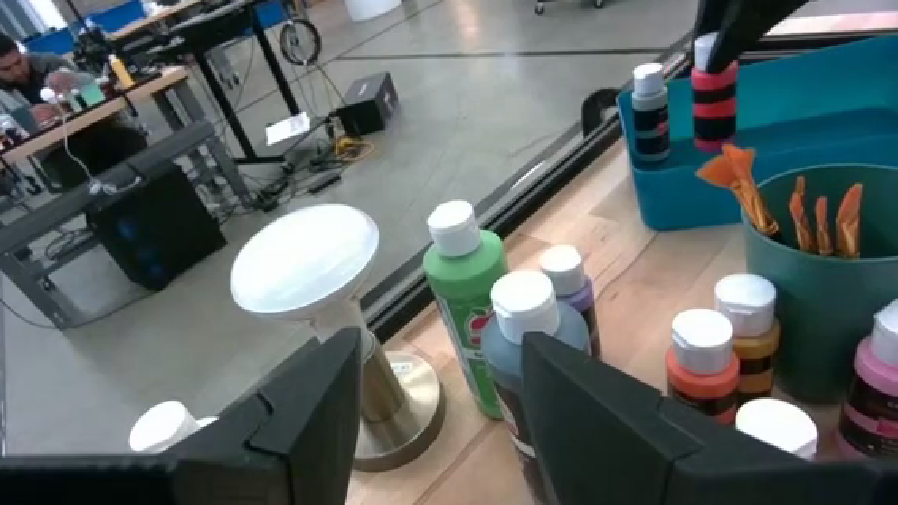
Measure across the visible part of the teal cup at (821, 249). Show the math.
True size ≈ 13.5 cm
Endpoints: (821, 167), (821, 402)
Size in pixels = 402 - 167 = 235 px
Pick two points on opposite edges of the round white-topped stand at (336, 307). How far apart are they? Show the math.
True size ≈ 18.7 cm
Endpoints: (275, 222), (432, 439)
Size in pixels = sqrt((432 - 275)^2 + (439 - 222)^2) = 268 px
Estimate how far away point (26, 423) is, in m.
2.04
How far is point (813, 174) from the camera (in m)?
0.29
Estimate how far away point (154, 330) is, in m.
2.29
